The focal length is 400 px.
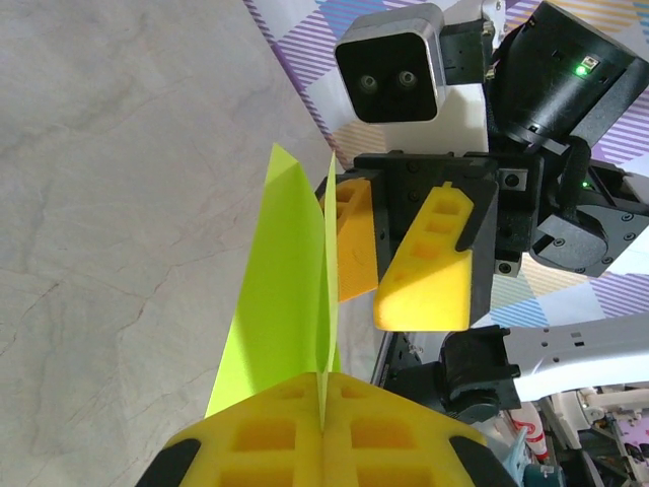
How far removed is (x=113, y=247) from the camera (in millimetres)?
268

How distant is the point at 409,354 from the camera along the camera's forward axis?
1.843ft

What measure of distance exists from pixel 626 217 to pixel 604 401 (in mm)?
1301

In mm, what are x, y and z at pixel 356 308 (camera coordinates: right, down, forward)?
(48, 81, 507)

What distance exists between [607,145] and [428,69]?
1.662 feet

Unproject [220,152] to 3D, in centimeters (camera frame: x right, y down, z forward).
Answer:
(-9.9, -9.3, 40.3)

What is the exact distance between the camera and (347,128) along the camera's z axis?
0.688 meters

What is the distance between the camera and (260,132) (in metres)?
0.481

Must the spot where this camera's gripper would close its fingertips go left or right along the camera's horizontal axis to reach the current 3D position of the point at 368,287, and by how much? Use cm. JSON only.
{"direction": "right", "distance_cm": 2.3}

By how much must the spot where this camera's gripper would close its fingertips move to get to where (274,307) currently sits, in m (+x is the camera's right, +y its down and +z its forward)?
(-0.015, -0.015, 0.037)

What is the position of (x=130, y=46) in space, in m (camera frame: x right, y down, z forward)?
(-0.170, -0.179, 0.355)

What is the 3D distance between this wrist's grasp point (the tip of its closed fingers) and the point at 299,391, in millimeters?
13

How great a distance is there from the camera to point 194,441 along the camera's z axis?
0.208 ft

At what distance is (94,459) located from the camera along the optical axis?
0.212 meters

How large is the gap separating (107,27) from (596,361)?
532mm

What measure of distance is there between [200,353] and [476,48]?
0.841ft

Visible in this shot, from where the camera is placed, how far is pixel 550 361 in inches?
15.12

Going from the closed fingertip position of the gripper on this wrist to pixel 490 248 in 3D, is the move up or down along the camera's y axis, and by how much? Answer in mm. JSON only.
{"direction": "up", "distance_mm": 34}

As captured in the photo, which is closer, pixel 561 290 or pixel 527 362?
pixel 527 362

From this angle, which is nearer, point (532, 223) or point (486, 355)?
point (532, 223)

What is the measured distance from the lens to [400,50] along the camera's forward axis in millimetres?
158

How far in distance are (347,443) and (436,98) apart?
0.148 m

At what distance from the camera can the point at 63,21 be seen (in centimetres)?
30.5

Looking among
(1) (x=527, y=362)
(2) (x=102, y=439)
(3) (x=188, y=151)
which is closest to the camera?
(2) (x=102, y=439)

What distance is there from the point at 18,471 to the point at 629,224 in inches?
14.02

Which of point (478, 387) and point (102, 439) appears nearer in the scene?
point (102, 439)

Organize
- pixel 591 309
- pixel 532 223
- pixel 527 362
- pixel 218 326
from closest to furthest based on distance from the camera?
pixel 532 223 < pixel 218 326 < pixel 527 362 < pixel 591 309
